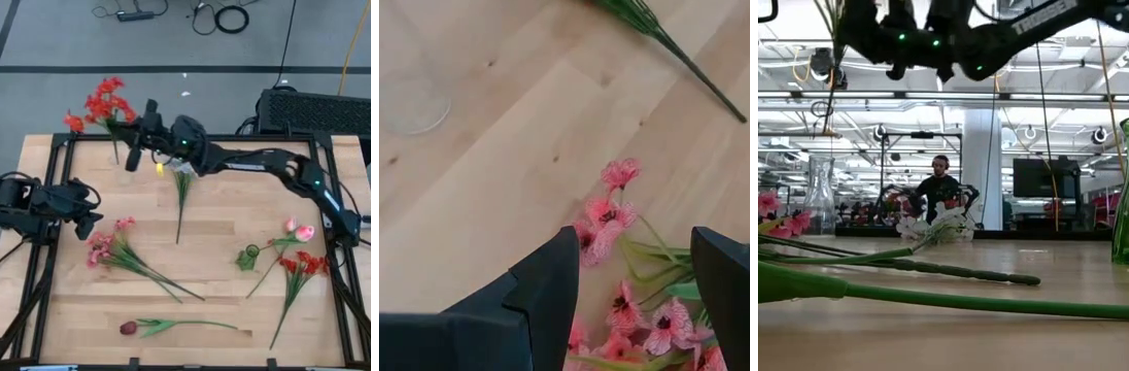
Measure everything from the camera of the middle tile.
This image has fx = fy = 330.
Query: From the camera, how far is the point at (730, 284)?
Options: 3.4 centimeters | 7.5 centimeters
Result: 7.5 centimeters
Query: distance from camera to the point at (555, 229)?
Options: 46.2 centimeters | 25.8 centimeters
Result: 25.8 centimeters
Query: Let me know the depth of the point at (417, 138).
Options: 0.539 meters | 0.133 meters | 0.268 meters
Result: 0.268 meters
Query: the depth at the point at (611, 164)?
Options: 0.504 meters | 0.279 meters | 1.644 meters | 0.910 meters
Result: 0.279 meters
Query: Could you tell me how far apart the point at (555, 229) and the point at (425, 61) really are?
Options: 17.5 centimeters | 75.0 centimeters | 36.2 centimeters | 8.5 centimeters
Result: 17.5 centimeters
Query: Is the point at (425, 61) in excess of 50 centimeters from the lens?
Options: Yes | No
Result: No
